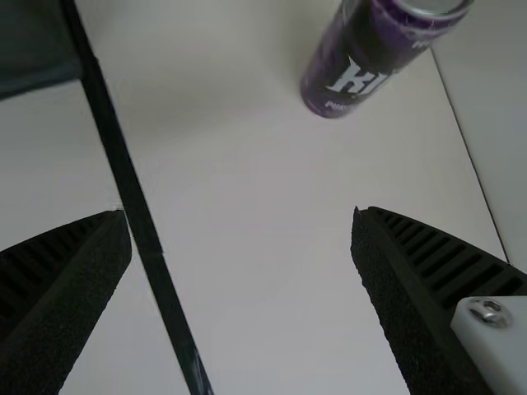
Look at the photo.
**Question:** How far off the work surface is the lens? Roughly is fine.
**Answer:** 28 cm

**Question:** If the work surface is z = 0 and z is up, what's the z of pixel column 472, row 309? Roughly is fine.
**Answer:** 22 cm

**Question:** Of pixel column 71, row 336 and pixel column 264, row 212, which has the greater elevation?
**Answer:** Pixel column 71, row 336

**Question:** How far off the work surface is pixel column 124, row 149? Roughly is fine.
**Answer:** 0 cm

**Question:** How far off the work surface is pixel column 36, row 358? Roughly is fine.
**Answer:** 21 cm

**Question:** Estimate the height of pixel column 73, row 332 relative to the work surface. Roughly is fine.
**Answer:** 20 cm

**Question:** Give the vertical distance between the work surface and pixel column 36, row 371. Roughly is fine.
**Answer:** 21 cm

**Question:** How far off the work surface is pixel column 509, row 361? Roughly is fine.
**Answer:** 23 cm

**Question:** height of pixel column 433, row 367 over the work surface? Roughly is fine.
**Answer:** 22 cm

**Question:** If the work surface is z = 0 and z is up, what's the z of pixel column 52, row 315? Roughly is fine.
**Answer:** 21 cm

